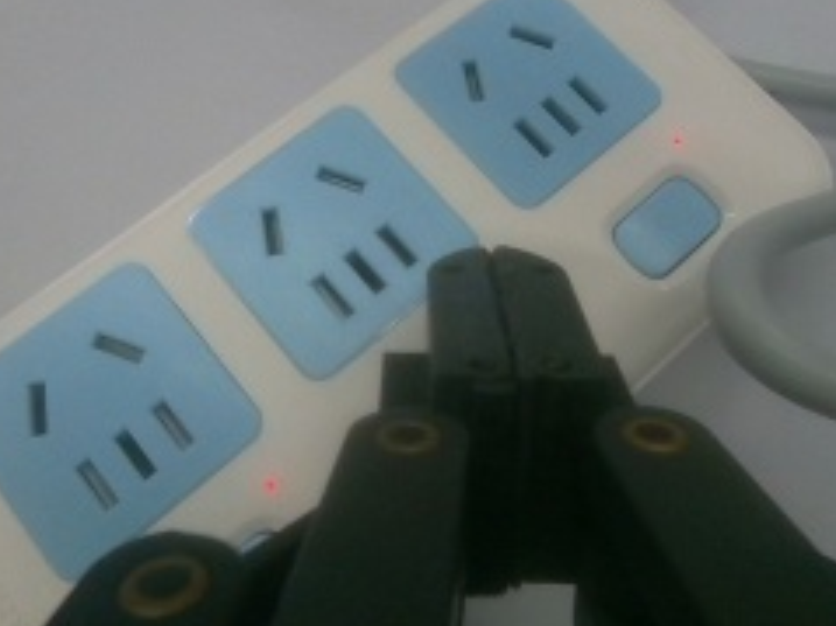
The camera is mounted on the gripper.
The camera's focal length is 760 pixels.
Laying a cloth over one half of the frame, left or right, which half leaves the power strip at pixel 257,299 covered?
left

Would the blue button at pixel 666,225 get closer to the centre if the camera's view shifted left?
no

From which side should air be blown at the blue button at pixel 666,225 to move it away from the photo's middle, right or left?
left

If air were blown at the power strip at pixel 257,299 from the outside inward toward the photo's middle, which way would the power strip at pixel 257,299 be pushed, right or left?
right

